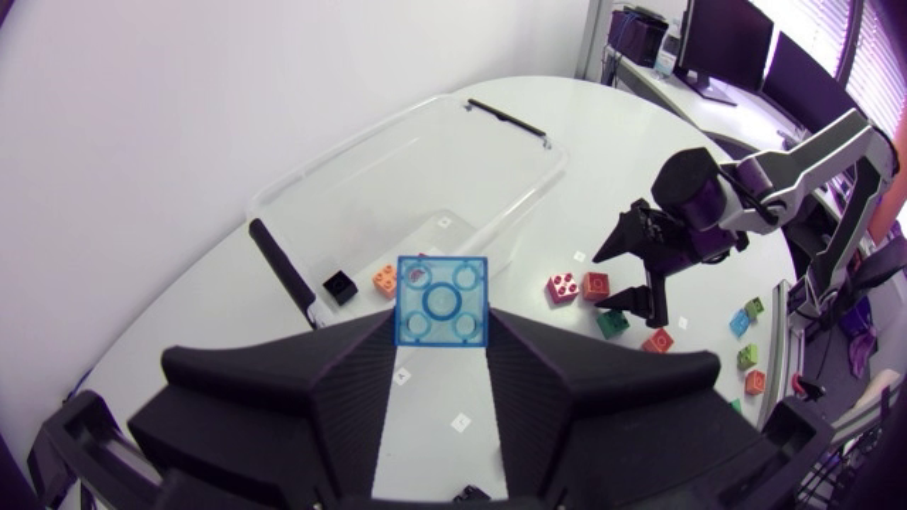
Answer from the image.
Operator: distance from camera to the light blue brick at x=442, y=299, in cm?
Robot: 10.6 centimetres
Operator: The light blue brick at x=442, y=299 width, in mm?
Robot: 31 millimetres
